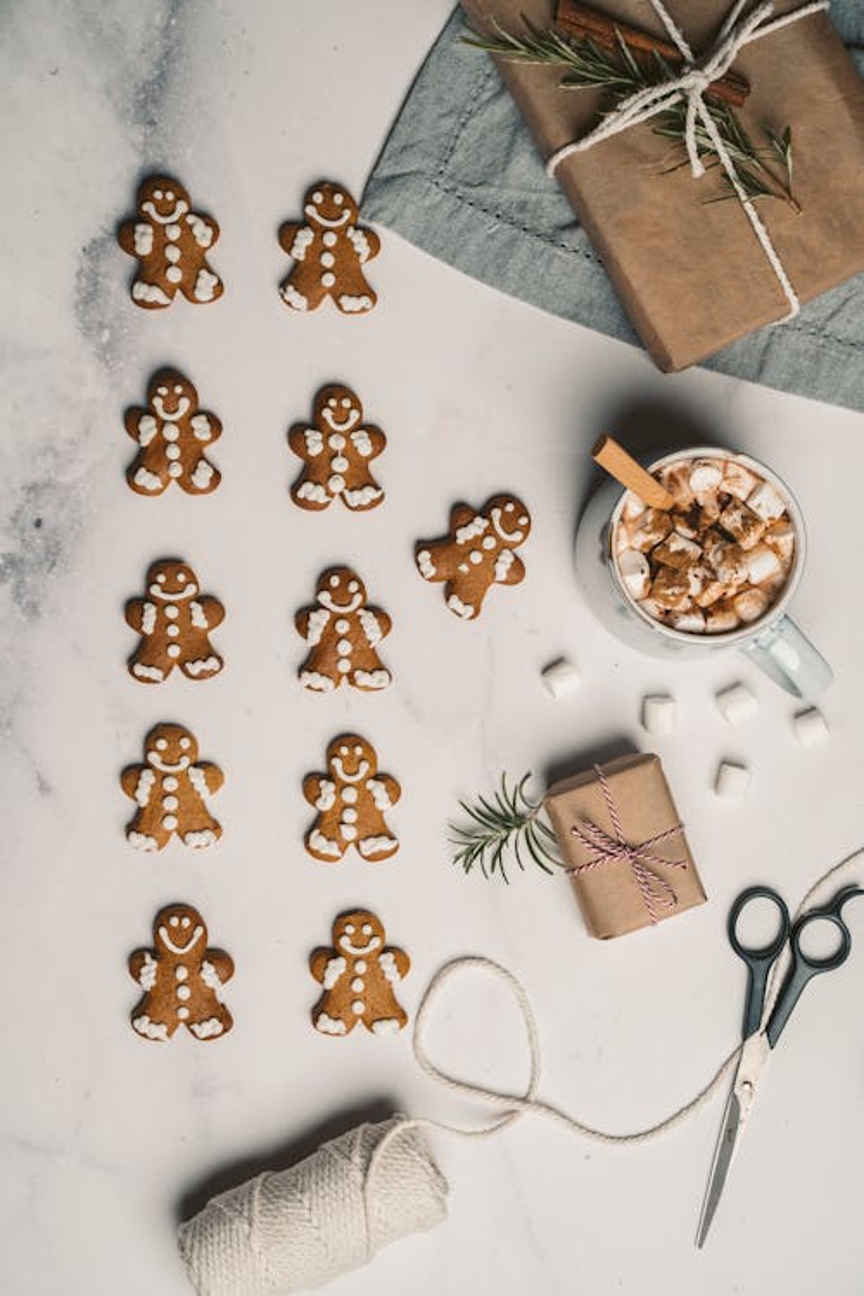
For this image, determine the depth of the rosemary sprig at column 669, row 120. [mm] Roughly is fine.
About 823 millimeters.
For this image, determine the depth of the brown kraft paper gift box at column 638, row 830. [mm] Roughly is fine.
About 867 millimeters.
how far away is the hot chocolate drink at column 705, row 546 from the camera in this shot
[mm] Roughly is fine.
About 837 millimeters.
How far is the red and white twine bow at column 629, row 854 from where the picture was taken in mm? Roughly is fine.
About 865 millimeters.
what is distance between the hot chocolate drink at column 705, row 546 and the red and white twine bow at column 629, row 854
[mm] Roughly is fine.
About 151 millimeters.
Compute the depth of point column 730, row 838 in camera coordinates. [mm] Roughly is fine.
About 907 millimeters.
Tell me how far into the scene the gingerbread man cookie at column 180, row 978 sits, measured from the camera. [mm] Roughly is fine.
About 887 millimeters.
